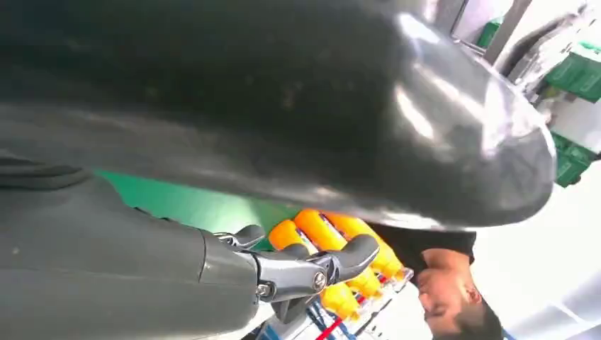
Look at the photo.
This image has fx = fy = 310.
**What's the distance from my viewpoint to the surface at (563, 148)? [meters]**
About 2.907 m.

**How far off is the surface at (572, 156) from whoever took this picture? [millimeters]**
Approximately 2865 mm.

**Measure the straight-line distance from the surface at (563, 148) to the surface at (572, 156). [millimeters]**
Approximately 103 mm.

